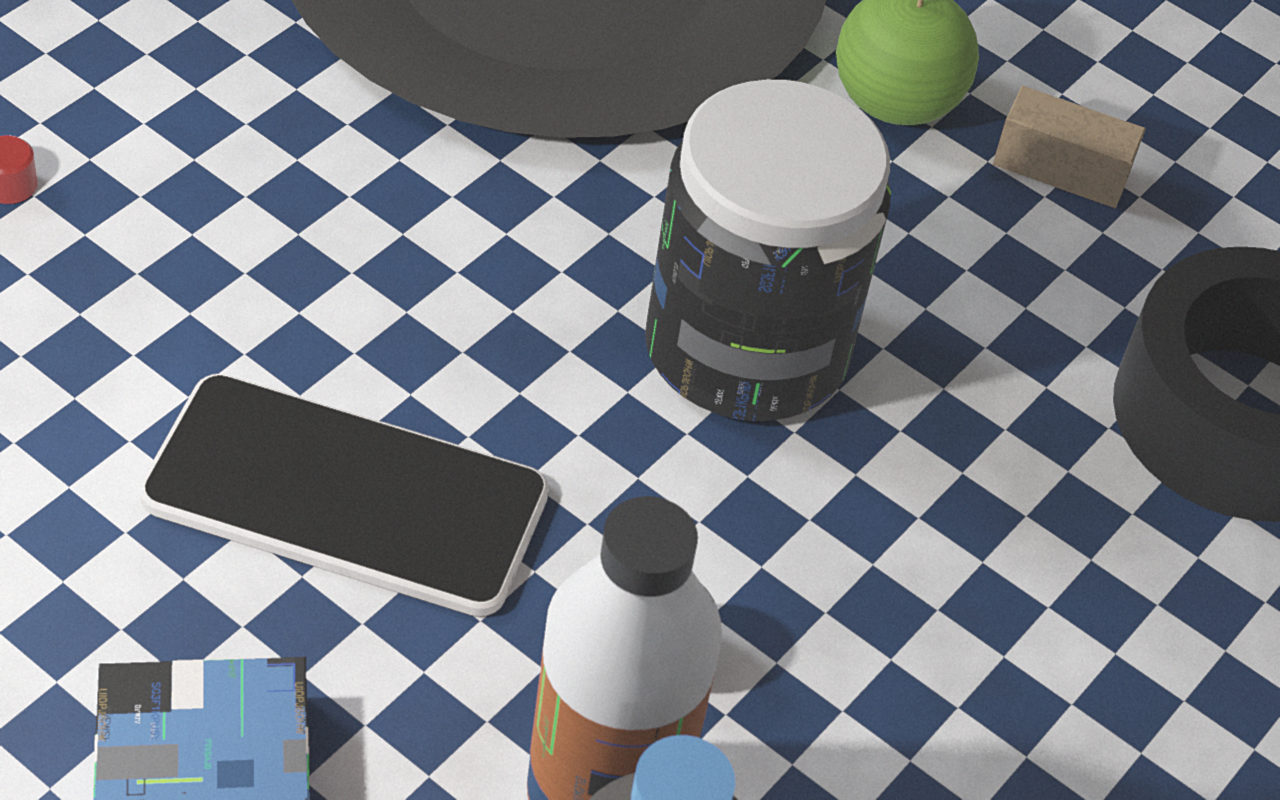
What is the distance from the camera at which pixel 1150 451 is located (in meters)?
1.020

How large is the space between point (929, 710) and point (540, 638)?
0.153 metres

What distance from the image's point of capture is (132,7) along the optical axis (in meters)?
1.144

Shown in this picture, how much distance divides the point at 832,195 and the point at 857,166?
0.020m

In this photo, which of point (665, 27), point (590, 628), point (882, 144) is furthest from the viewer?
point (665, 27)

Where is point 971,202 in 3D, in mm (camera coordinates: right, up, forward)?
(152, 91, 1118)

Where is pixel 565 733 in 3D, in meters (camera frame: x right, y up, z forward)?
(-0.025, -0.112, 0.818)

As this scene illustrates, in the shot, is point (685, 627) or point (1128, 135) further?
point (1128, 135)

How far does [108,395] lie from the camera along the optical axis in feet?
3.271

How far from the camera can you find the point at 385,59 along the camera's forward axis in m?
1.120

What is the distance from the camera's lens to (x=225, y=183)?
1.079 m

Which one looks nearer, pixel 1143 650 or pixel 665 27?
pixel 1143 650

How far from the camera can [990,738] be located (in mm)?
934

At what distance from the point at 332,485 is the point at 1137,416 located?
33.6 centimetres

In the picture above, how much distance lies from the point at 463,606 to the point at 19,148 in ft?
0.968

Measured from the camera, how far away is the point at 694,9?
3.862ft

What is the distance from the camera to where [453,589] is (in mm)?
943
